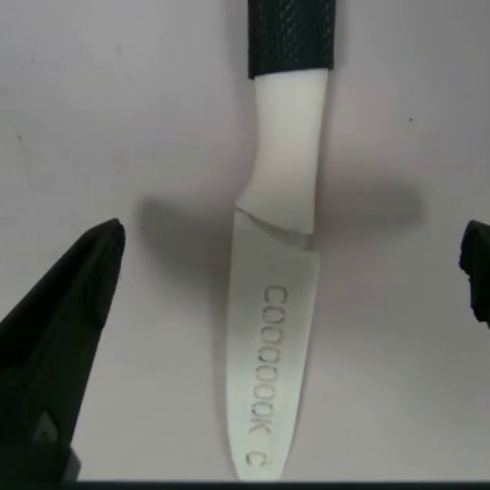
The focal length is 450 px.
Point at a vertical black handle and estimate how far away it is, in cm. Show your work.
Position in the image: (291, 25)
Opposite edges: (249, 39), (332, 39)
Apparent size = 332 - 249 = 83 px
Physical size: about 2.1 cm
Distance = focal length * physical size / apparent size = 450 * 2.1 / 83 = 11.4 cm
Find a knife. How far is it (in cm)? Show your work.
Position in the image: (274, 263)
Opposite edges: (233, 236), (308, 241)
Apparent size = sqrt((308 - 233)^2 + (241 - 236)^2) = 75 px
Physical size: about 2.3 cm
Distance = focal length * physical size / apparent size = 450 * 2.3 / 75 = 13.8 cm
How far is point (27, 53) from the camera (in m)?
0.124
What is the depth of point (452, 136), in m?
0.130
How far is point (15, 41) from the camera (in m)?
0.123
